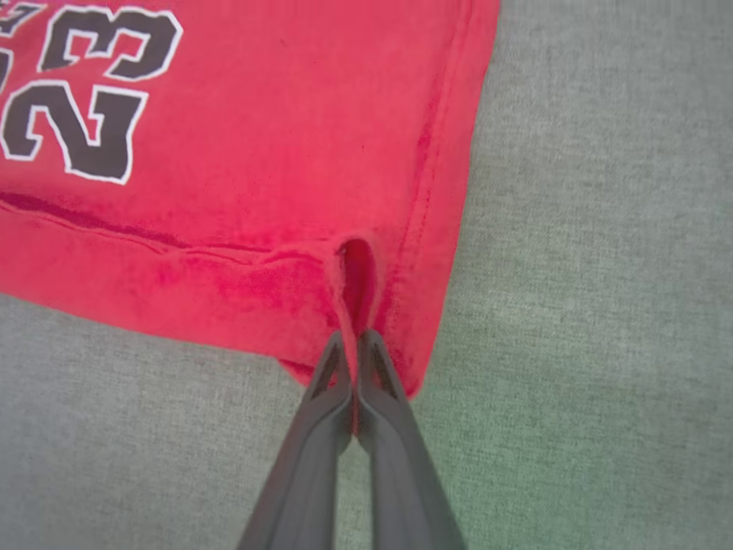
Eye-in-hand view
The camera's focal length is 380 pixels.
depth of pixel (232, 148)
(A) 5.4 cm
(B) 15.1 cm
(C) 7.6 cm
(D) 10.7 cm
B
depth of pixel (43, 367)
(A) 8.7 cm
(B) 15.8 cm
B
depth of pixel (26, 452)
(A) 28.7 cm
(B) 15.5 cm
B
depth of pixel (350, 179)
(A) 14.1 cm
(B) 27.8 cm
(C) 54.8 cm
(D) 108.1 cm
A
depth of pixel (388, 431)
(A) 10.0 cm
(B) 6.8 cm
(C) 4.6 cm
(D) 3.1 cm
B
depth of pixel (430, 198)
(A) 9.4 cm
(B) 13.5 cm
B
